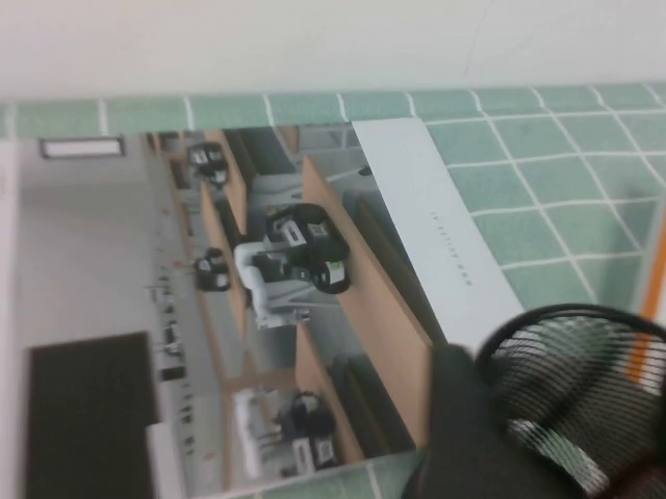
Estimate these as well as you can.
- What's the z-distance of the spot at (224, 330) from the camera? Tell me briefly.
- The camera is 28.9cm from the spot at (224, 330).
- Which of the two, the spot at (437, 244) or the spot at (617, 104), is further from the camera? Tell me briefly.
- The spot at (617, 104) is deeper.
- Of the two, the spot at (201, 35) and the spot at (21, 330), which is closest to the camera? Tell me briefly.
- That's the spot at (21, 330).
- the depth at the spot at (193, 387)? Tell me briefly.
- Around 26.9cm.
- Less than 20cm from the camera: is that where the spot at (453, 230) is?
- No.
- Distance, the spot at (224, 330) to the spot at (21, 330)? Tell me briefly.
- They're about 8.6cm apart.
